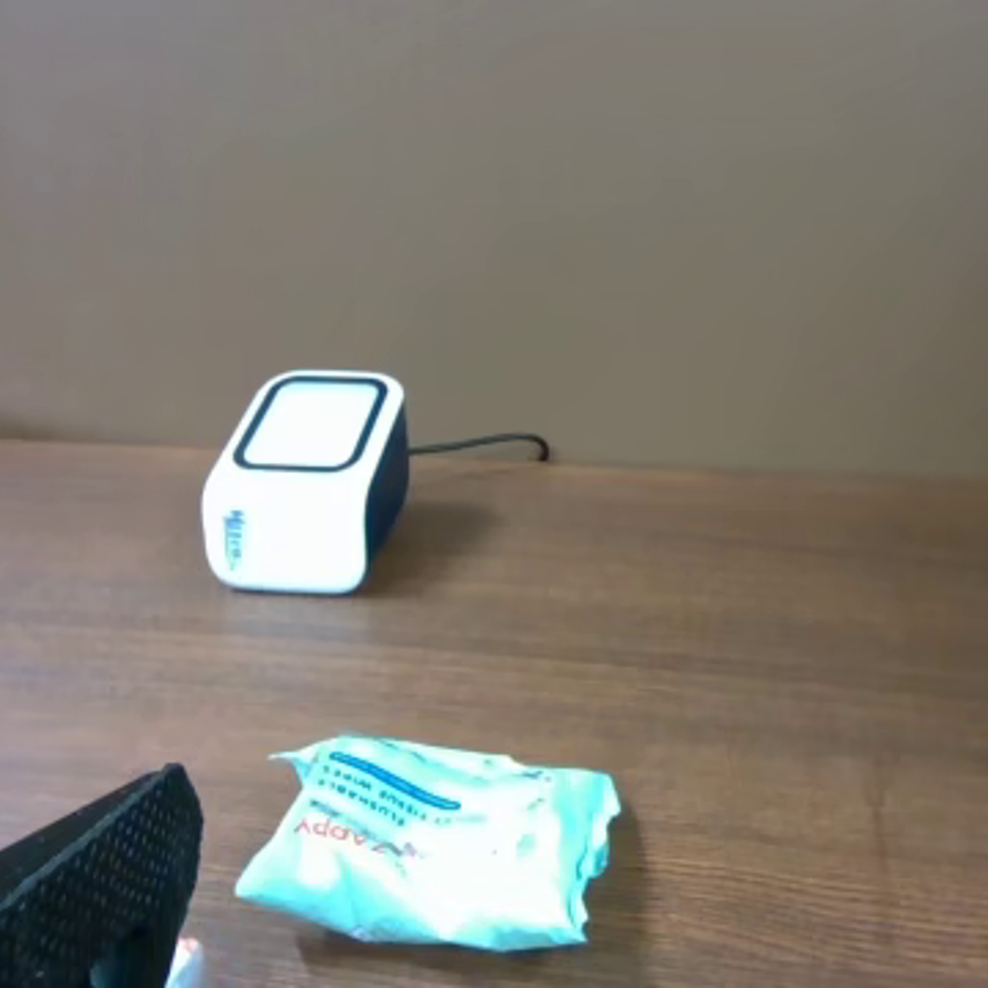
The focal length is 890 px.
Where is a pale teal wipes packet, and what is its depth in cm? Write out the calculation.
Pixel: (437, 846)
Endpoints: (279, 826), (602, 872)
Apparent size = √((602 − 279)² + (872 − 826)²) = 326 px
Physical size ≈ 10.5 cm
Distance = focal length × physical size ÷ apparent size = 890 × 10.5 ÷ 326 = 28.7 cm
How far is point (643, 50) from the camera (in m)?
0.519
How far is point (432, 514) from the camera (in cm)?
56.8
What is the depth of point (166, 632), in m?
0.449
